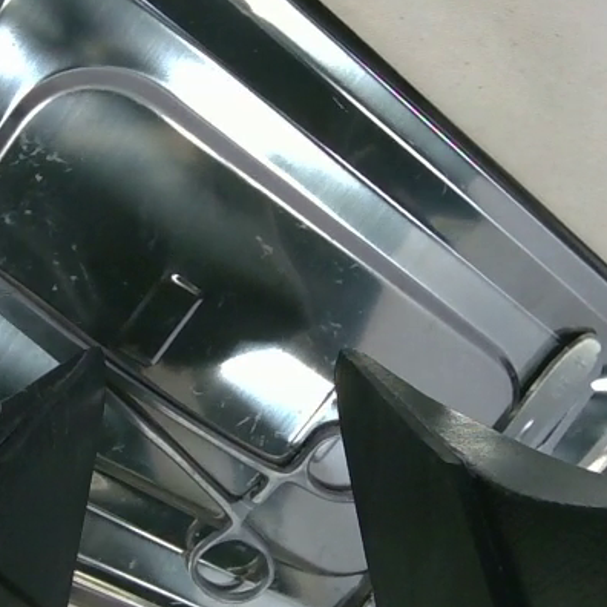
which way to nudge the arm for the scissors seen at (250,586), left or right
Right.

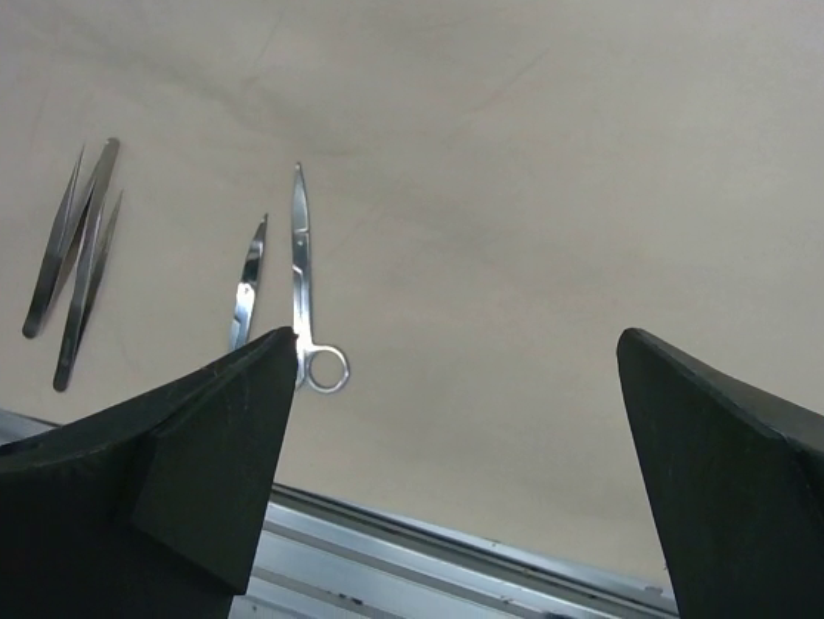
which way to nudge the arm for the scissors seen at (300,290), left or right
Left.

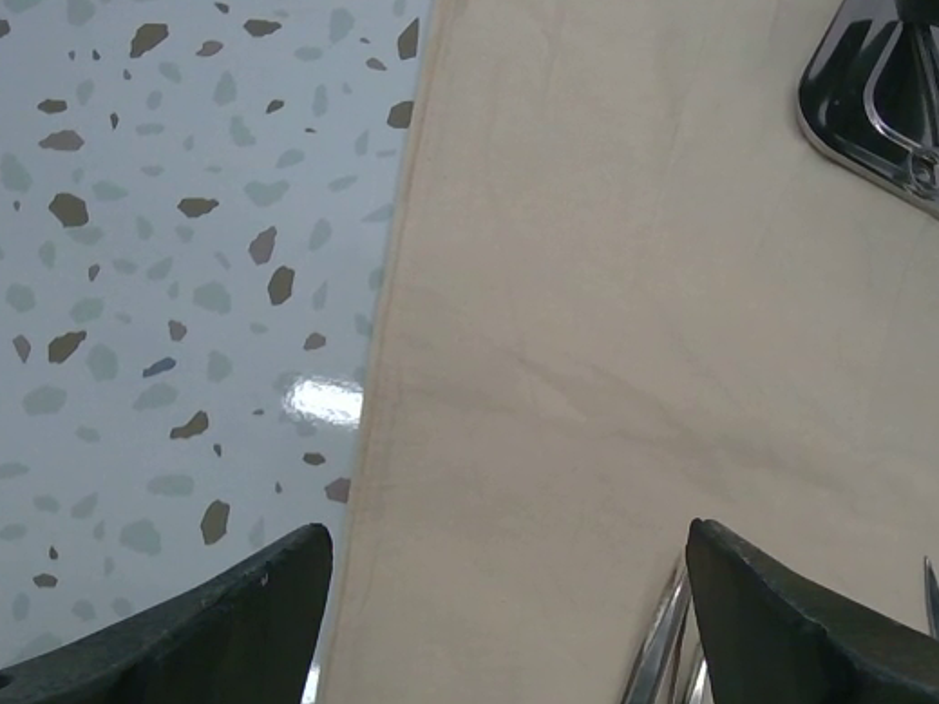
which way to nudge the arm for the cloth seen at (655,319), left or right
Right.

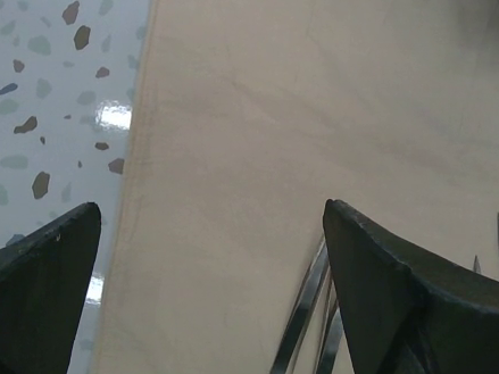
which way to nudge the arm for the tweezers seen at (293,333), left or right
Right.

